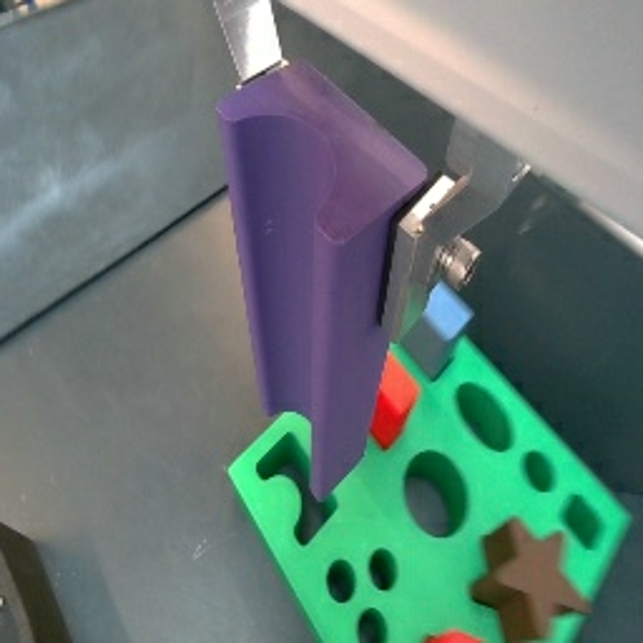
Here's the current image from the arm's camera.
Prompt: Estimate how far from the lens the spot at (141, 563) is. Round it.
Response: approx. 0.32m

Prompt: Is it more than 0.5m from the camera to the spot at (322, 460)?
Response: no

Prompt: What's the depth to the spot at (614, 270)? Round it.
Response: approx. 0.31m

